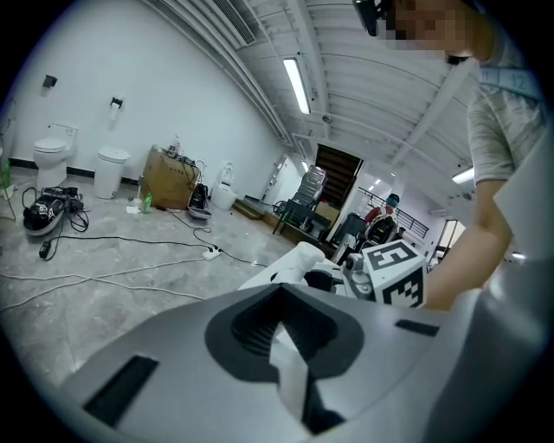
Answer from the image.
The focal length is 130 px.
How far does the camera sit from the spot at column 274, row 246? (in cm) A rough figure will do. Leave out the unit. 231
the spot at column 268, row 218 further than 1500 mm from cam yes
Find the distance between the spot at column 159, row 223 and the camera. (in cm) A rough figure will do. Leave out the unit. 112
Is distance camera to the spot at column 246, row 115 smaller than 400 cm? yes
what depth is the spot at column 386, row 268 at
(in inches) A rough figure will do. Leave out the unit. 4
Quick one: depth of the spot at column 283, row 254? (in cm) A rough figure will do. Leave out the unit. 211
